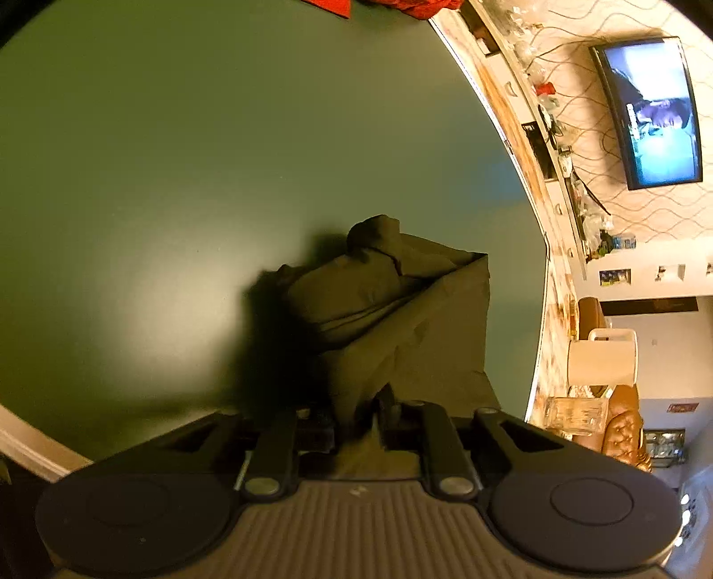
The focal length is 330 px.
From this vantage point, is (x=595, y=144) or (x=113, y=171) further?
(x=595, y=144)

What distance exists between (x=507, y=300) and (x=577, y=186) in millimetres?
2307

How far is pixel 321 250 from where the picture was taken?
175mm

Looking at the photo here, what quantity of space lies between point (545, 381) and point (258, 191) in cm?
64.8

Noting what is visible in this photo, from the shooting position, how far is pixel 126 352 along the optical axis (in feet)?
0.334

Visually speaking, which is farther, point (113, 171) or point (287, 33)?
point (287, 33)

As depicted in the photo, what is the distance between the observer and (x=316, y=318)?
0.121 metres

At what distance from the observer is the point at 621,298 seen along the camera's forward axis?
2871 mm

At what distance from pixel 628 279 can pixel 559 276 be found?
2.909 metres

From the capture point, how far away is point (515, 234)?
0.449 meters

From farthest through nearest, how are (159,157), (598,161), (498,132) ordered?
(598,161) → (498,132) → (159,157)

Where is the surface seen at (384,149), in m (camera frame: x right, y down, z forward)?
(0.016, -0.115, 0.223)

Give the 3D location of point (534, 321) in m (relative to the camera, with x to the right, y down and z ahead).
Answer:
(0.287, 0.025, 0.500)

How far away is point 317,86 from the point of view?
6.96 inches

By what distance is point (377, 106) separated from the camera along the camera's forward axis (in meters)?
0.220

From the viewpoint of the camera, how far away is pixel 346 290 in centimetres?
12.8

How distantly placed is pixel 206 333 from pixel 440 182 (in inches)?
9.46

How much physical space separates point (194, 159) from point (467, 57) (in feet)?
1.796

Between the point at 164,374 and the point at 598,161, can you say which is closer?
the point at 164,374

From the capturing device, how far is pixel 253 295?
0.145 metres

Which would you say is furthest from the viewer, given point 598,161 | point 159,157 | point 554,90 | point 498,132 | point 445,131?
point 598,161

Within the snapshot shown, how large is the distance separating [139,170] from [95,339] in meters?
0.070

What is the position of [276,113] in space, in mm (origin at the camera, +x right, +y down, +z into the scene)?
(-47, -106, 155)
